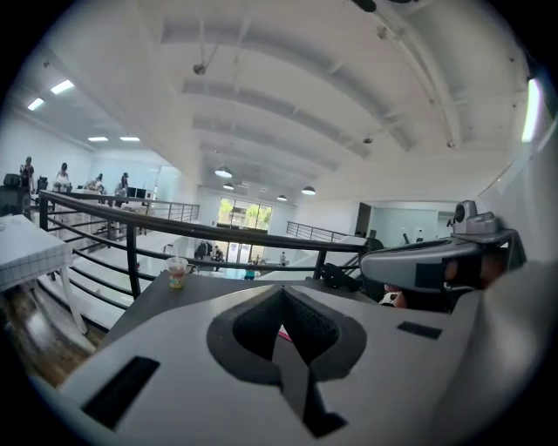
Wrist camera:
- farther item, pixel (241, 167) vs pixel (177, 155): Pixel (241, 167)
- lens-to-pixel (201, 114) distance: 2.93 metres
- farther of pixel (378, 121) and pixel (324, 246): Pixel (378, 121)
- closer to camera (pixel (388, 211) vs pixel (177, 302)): Pixel (177, 302)
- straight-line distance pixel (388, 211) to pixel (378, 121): 4.03 metres
